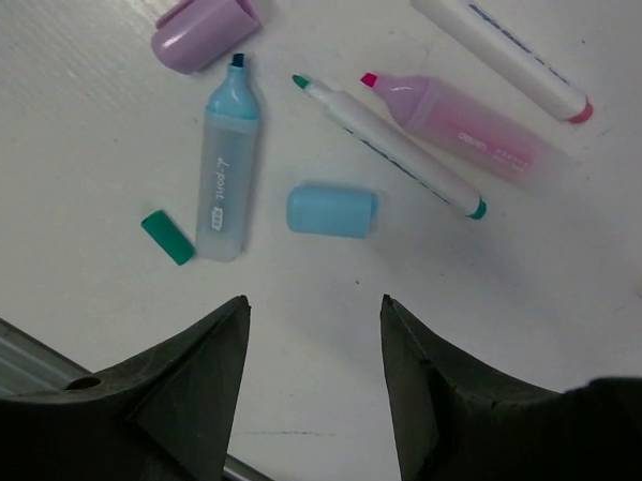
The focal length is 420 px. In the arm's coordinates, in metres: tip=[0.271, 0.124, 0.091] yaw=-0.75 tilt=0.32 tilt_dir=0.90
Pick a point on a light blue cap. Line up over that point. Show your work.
Light blue cap: pixel (331, 210)
Spot straight below the gripper: (321, 221)
Error right in the image: about 0.005 m
Error up in the image: about 0.006 m
Image right, in the arm's axes = (cos(yaw), sin(yaw)) = (cos(-0.75), sin(-0.75)) = (0.732, -0.682)
Image up, in the arm's axes = (-sin(yaw), cos(yaw)) = (0.682, 0.732)
Move = error right * image right + error up * image up = 0.005 * (0.732, -0.682) + 0.006 * (0.682, 0.732) = (0.008, 0.001) m
New position = tip + move = (0.271, 0.124) + (0.008, 0.001) = (0.279, 0.125) m
Length of the move = sqrt(0.008^2 + 0.001^2) = 0.008 m
Lined up before the move (within 0.02 m)? 0.008 < 0.02, so yes
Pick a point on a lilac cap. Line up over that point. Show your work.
Lilac cap: pixel (204, 32)
Spot straight below the gripper: (321, 221)
Error right in the image: about -0.044 m
Error up in the image: about 0.082 m
Image right, in the arm's axes = (cos(yaw), sin(yaw)) = (cos(-0.75), sin(-0.75)) = (0.732, -0.682)
Image up, in the arm's axes = (-sin(yaw), cos(yaw)) = (0.682, 0.732)
Move = error right * image right + error up * image up = -0.044 * (0.732, -0.682) + 0.082 * (0.682, 0.732) = (0.024, 0.090) m
New position = tip + move = (0.271, 0.124) + (0.024, 0.090) = (0.295, 0.214) m
Length of the move = sqrt(0.024^2 + 0.090^2) = 0.093 m
Lined up before the move (within 0.02 m)? 0.093 >= 0.02, so no
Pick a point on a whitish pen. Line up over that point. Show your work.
Whitish pen: pixel (502, 54)
Spot straight below the gripper: (321, 221)
Error right in the image: about 0.075 m
Error up in the image: about 0.073 m
Image right, in the arm's axes = (cos(yaw), sin(yaw)) = (cos(-0.75), sin(-0.75)) = (0.732, -0.682)
Image up, in the arm's axes = (-sin(yaw), cos(yaw)) = (0.682, 0.732)
Move = error right * image right + error up * image up = 0.075 * (0.732, -0.682) + 0.073 * (0.682, 0.732) = (0.105, 0.002) m
New position = tip + move = (0.271, 0.124) + (0.105, 0.002) = (0.376, 0.126) m
Length of the move = sqrt(0.105^2 + 0.002^2) = 0.105 m
Lined up before the move (within 0.02 m)? 0.105 >= 0.02, so no
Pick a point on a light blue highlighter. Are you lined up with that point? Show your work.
Light blue highlighter: pixel (225, 171)
Spot straight below the gripper: (321, 221)
Error right in the image: about -0.044 m
Error up in the image: about 0.024 m
Image right, in the arm's axes = (cos(yaw), sin(yaw)) = (cos(-0.75), sin(-0.75)) = (0.732, -0.682)
Image up, in the arm's axes = (-sin(yaw), cos(yaw)) = (0.682, 0.732)
Move = error right * image right + error up * image up = -0.044 * (0.732, -0.682) + 0.024 * (0.682, 0.732) = (-0.016, 0.048) m
New position = tip + move = (0.271, 0.124) + (-0.016, 0.048) = (0.255, 0.172) m
Length of the move = sqrt((-0.016)^2 + 0.048^2) = 0.051 m
Lined up (within 0.02 m)? 0.051 >= 0.02, so no
